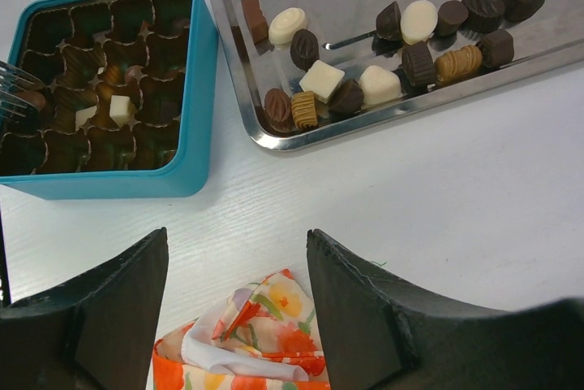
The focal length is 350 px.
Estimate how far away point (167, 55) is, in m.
0.316
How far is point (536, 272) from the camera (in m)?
0.232
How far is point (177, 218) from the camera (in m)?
0.303
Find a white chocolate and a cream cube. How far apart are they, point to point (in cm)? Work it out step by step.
White chocolate: pixel (419, 15), depth ≈ 28.3 cm
Cream cube: pixel (321, 80), depth ≈ 28.7 cm
Offset in the image plane ≈ 9.5 cm
Depth offset = 28.7 - 28.3 = 0.4 cm
Distance = √(offset in the image plane² + depth offset²) = √(9.5² + 0.4²) = 9.5 cm
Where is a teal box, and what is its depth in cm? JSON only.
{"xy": [176, 180], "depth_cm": 27.0}
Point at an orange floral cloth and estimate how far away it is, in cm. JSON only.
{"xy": [266, 328], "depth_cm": 25.0}
